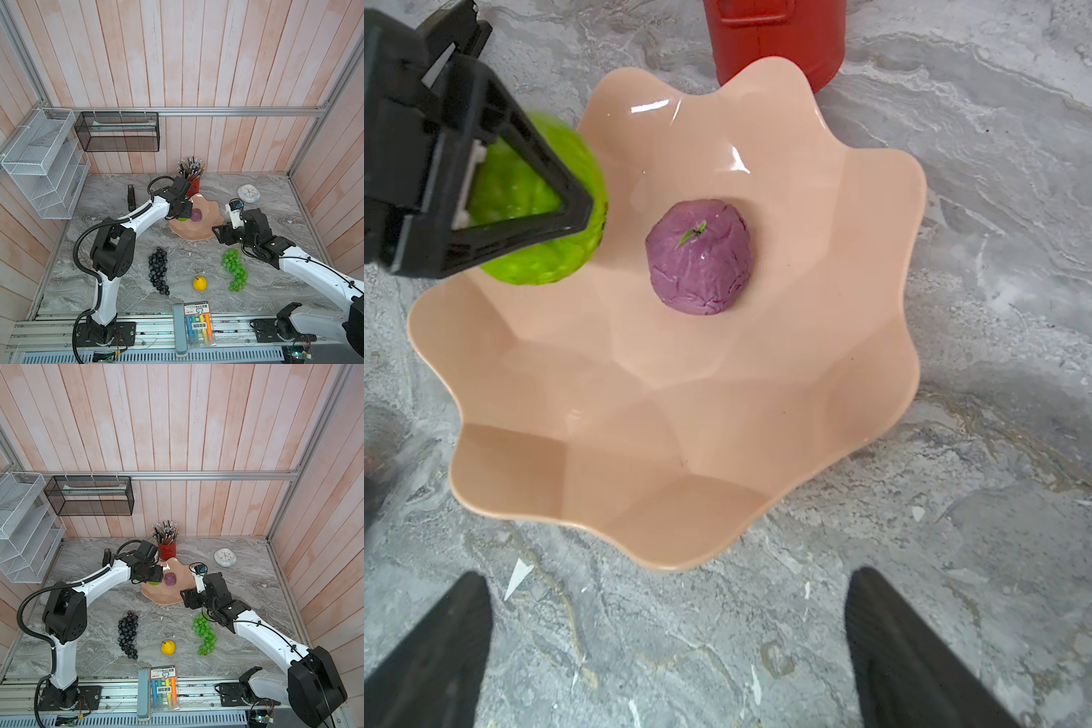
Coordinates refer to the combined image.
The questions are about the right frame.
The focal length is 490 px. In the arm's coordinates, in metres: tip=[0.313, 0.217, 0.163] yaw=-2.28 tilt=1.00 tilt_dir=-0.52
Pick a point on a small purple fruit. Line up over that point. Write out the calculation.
Small purple fruit: at (698, 260)
Going straight down, the gripper lands at: (753, 602)
Offset right in the picture: about -0.005 m
Offset up in the picture: about 0.134 m
Picture right, in the arm's axes = (cos(yaw), sin(yaw)) = (cos(-2.28), sin(-2.28)) = (-0.651, -0.759)
Picture up, in the arm's axes = (-sin(yaw), cos(yaw)) = (0.759, -0.651)
Move = offset right * picture right + offset up * picture up = -0.005 * (-0.651, -0.759) + 0.134 * (0.759, -0.651) = (0.105, -0.083) m
Target = tip + move = (0.313, 0.217) + (0.105, -0.083) = (0.418, 0.134) m
Distance to move = sqrt(0.105^2 + (-0.083)^2) = 0.134 m
Lined up before the move (within 0.02 m)? 0.134 >= 0.02, so no
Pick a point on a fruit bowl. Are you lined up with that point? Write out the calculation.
Fruit bowl: at (680, 539)
Going straight down, the gripper lands at: (753, 602)
Offset right in the picture: about -0.018 m
Offset up in the picture: about 0.019 m
Picture right, in the arm's axes = (cos(yaw), sin(yaw)) = (cos(-2.28), sin(-2.28)) = (-0.651, -0.759)
Picture up, in the arm's axes = (-sin(yaw), cos(yaw)) = (0.759, -0.651)
Move = offset right * picture right + offset up * picture up = -0.018 * (-0.651, -0.759) + 0.019 * (0.759, -0.651) = (0.026, 0.001) m
Target = tip + move = (0.313, 0.217) + (0.026, 0.001) = (0.339, 0.218) m
Distance to move = sqrt(0.026^2 + 0.001^2) = 0.026 m
Lined up (within 0.02 m)? 0.026 >= 0.02, so no
